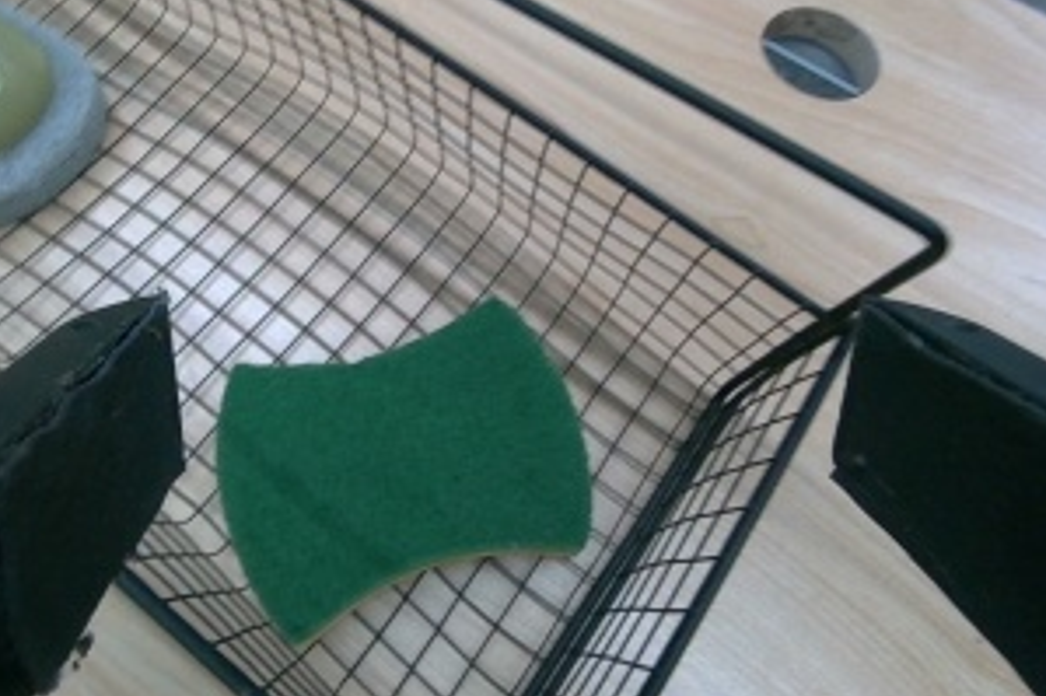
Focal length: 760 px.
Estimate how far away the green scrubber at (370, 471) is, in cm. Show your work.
True size ≈ 9.8 cm
Endpoints: (230, 518), (568, 406)
Size in pixels = √((568 − 230)² + (518 − 406)²) = 356 px
Depth = focal length × true size ÷ size in pixels = 760 × 9.8 ÷ 356 = 20.9 cm
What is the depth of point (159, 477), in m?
0.089
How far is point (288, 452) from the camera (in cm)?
20.8
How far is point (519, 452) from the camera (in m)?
0.212
